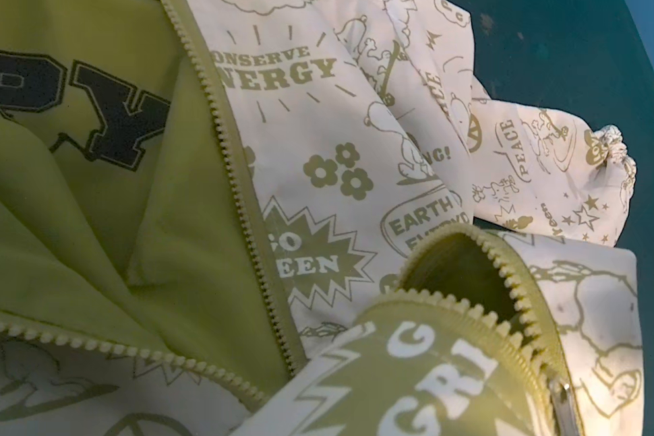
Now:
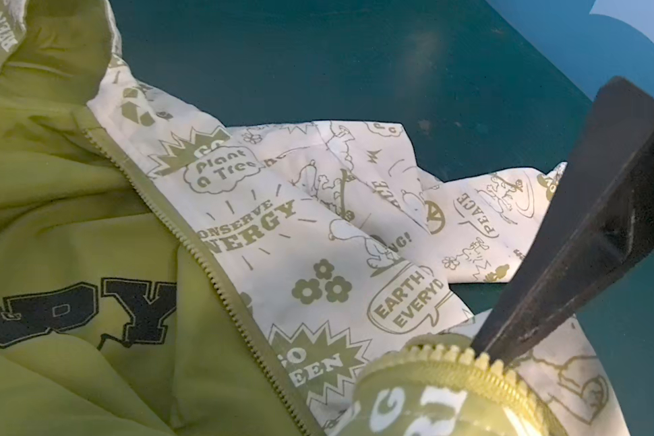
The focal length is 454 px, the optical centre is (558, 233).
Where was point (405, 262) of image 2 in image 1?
[438, 182]
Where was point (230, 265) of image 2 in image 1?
[240, 107]
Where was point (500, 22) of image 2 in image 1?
out of view
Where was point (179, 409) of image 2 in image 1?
[141, 263]
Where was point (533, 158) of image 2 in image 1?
[582, 106]
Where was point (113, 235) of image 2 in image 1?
[101, 10]
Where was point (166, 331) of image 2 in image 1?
[142, 157]
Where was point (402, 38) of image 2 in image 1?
out of view
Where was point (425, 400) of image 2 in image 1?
moved
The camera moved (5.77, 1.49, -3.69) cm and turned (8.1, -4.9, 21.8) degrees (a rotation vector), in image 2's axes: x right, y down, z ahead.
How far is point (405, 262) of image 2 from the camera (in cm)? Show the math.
Match in image 1: (438, 182)
Lens distortion: small
Without the rotation = (438, 182) rotated by (-8.1, 4.9, -21.8) degrees = (480, 285)
Disparity in x = 480 - 405 = 75 px
Pixels from centre = 480 - 558 = -78 px
Depth = (focal length × move right - pixels from centre × move ahead) / disparity = (454 × 5.77 - (-78) × (-3.69)) / 75 = (2619.58 - 287.82) / 75 = 2331.76 / 75 = 31.1 cm
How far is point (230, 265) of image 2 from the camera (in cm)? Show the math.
Match in image 1: (240, 107)
Lens distortion: small, but non-square pixels can throw off triangulation
Depth ≈ 27.3 cm
